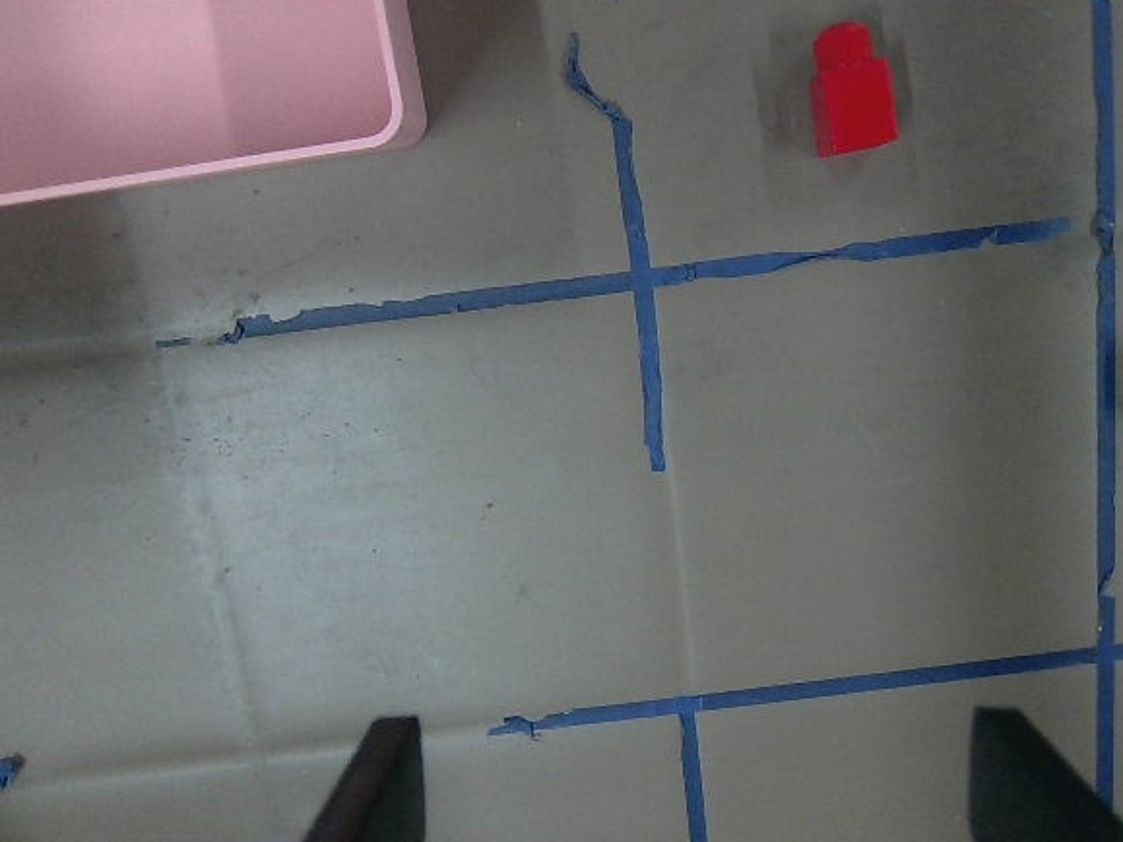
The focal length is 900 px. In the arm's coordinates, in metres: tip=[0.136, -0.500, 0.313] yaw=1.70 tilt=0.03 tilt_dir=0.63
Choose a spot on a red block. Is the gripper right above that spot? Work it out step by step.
Red block: pixel (850, 88)
Spot straight below the gripper: (639, 433)
Offset right in the picture ~ 0.099 m
Offset up in the picture ~ 0.165 m
Picture right, in the arm's axes = (cos(yaw), sin(yaw)) = (cos(1.70), sin(1.70)) = (-0.129, 0.992)
Picture up, in the arm's axes = (-sin(yaw), cos(yaw)) = (-0.992, -0.129)
Move = offset right * picture right + offset up * picture up = 0.099 * (-0.129, 0.992) + 0.165 * (-0.992, -0.129) = (-0.176, 0.077) m
Target = tip + move = (0.136, -0.500) + (-0.176, 0.077) = (-0.040, -0.423) m
Length of the move = sqrt((-0.176)**2 + 0.077**2) = 0.192 m
Lined up (within 0.02 m)? 0.192 >= 0.02, so no
